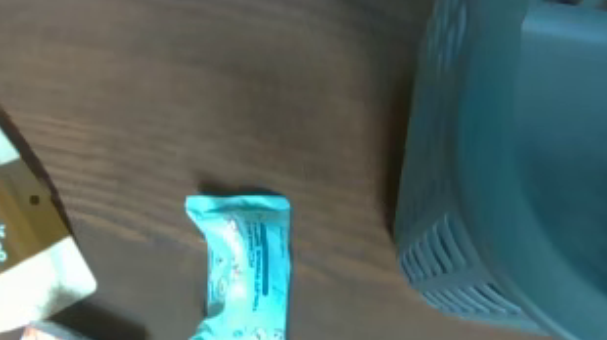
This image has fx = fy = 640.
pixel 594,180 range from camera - 47.7 centimeters.
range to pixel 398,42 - 52.9 centimeters.
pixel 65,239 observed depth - 44.0 centimeters.
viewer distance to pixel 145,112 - 48.7 centimeters.
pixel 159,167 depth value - 47.5 centimeters.
